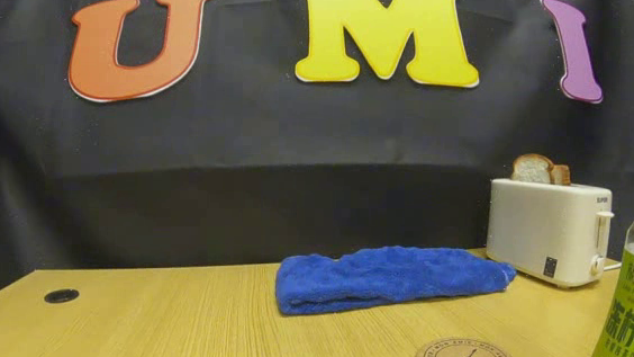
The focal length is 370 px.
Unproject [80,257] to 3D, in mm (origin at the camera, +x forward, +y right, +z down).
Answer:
(550, -441, 149)

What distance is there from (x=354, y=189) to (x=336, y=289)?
0.795 feet

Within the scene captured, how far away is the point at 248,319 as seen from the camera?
0.358m

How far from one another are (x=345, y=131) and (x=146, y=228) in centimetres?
38.6

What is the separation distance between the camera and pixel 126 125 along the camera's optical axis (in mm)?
568

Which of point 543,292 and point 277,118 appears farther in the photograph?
point 277,118

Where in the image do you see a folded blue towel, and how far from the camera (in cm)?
(387, 277), 43.1 cm

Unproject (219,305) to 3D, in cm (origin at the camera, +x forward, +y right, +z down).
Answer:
(39.5, -11.7, 17.2)

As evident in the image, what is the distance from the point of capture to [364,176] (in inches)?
23.37

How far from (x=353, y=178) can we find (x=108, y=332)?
0.443 meters

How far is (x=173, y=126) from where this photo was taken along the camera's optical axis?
1.893 feet

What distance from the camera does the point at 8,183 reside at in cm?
52.4

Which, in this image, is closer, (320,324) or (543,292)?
(320,324)

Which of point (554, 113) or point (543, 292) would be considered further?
point (554, 113)

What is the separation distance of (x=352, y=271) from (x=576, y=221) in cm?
31.8

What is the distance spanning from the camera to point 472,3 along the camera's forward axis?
633mm

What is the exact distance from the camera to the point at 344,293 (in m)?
0.387

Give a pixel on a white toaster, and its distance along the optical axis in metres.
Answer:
[552,231], 0.417 metres

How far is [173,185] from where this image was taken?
1.858 feet
